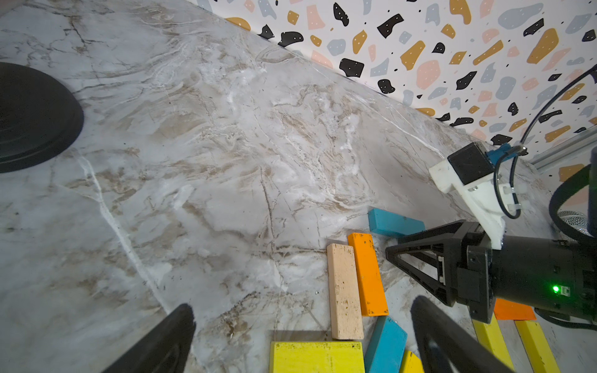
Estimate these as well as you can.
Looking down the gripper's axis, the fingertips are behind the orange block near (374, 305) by 91mm.
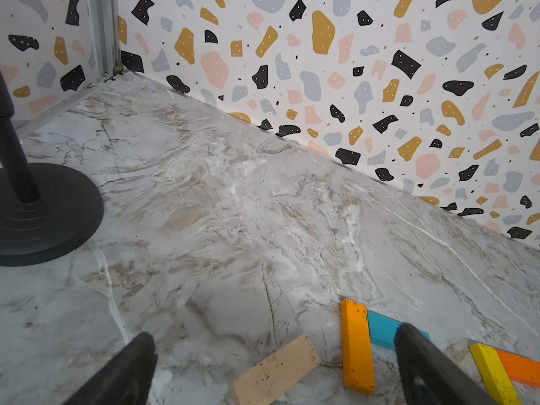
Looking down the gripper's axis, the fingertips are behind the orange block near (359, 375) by 88mm.
